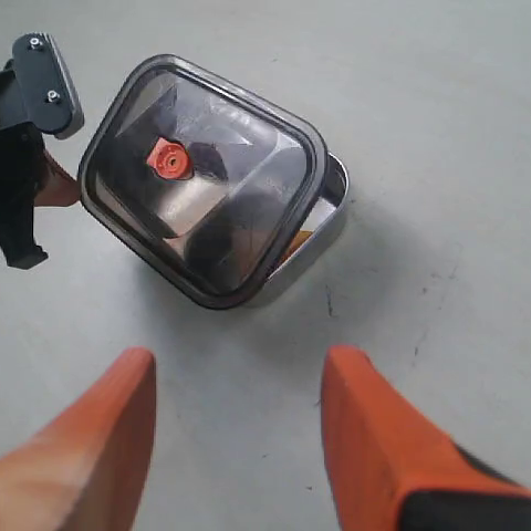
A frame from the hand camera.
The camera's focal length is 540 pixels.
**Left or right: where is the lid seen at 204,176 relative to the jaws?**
Left

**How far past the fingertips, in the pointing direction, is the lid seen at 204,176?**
354 mm

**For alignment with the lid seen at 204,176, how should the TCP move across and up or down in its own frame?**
30 mm to the left, then 38 mm down

